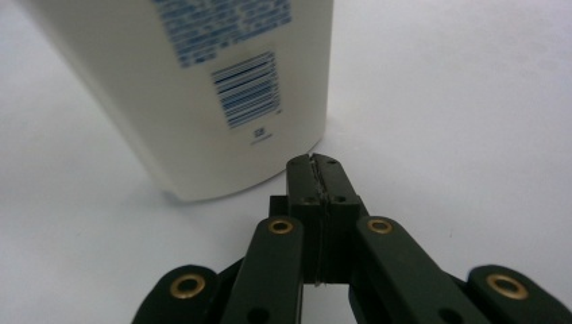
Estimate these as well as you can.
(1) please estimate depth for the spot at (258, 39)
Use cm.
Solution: 9.3 cm
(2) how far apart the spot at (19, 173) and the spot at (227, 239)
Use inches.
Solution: 5.3 in
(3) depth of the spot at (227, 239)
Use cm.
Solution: 14.4 cm
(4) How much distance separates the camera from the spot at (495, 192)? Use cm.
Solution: 14.9 cm
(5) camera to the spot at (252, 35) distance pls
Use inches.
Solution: 3.6 in
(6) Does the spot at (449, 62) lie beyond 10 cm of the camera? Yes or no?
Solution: Yes
